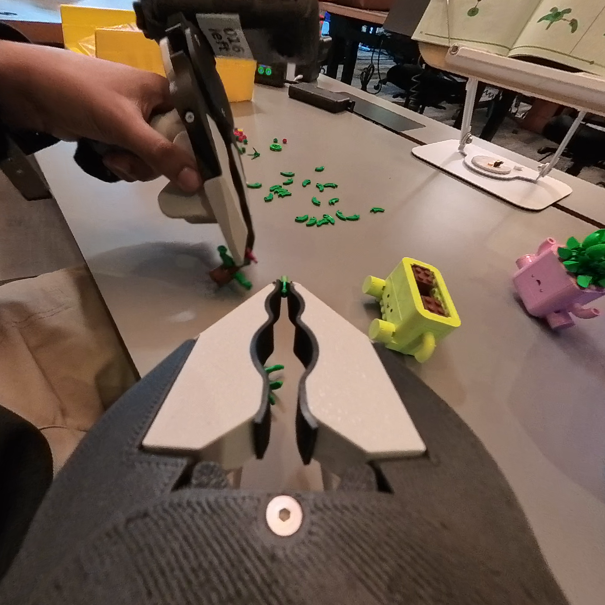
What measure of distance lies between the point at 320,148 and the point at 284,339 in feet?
1.298

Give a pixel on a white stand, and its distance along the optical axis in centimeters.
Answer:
(491, 171), 50.0 centimeters

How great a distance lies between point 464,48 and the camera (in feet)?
1.320

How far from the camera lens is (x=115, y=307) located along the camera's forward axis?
8.66 inches

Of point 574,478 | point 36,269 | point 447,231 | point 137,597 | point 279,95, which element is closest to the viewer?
point 137,597

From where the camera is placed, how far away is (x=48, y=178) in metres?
0.323

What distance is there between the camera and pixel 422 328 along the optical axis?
20.7cm

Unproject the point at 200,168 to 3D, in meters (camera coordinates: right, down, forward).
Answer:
(-0.069, -0.090, 0.198)

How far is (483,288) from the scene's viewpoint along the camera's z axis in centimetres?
30.5

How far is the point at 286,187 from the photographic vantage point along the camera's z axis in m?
0.389

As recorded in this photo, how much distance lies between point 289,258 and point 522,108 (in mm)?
4852

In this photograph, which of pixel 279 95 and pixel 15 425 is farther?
pixel 279 95

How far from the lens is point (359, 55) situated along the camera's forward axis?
4079mm

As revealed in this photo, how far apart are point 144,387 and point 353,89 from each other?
952 millimetres

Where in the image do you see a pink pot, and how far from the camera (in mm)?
[560,286], 256 mm

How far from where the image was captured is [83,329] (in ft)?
0.846

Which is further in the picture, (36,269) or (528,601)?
(36,269)

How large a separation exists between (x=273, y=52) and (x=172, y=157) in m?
0.108

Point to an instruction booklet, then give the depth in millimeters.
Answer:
(544,6), 363 millimeters

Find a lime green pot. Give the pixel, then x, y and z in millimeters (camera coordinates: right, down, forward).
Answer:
(412, 308), at (74, 4, 206)

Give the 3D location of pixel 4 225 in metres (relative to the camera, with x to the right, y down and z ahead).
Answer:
(-0.732, -0.191, 0.691)
